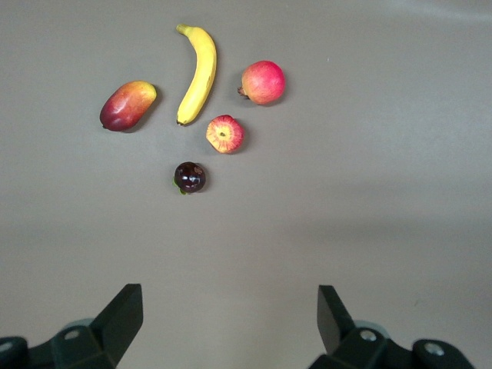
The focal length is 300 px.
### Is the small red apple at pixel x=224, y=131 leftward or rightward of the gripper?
Relative to the end effector, the small red apple at pixel x=224, y=131 falls on the left.

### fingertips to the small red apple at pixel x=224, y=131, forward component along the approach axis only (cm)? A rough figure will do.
For the fingertips to be even with the small red apple at pixel x=224, y=131, the arm must advance 38 cm.

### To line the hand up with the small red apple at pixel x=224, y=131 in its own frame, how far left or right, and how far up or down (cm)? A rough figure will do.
The alignment correction needed for the small red apple at pixel x=224, y=131 in the end effector's frame is 3 cm to the left and 13 cm up.

